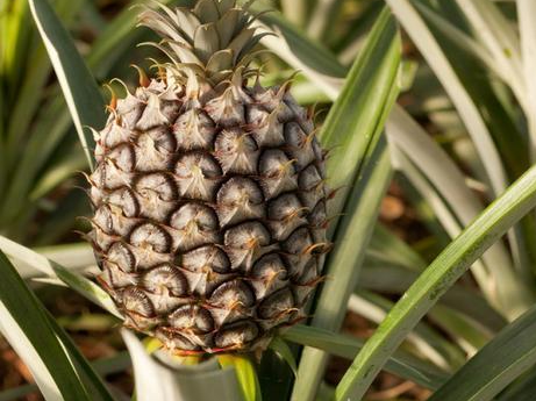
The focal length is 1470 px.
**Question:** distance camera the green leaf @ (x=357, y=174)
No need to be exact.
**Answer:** 95 cm.

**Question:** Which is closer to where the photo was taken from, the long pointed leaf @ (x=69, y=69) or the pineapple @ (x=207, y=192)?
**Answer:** The pineapple.

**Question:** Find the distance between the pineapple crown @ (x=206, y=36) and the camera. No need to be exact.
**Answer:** 83 cm.

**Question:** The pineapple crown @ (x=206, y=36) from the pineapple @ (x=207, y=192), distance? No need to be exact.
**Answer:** 9 cm.

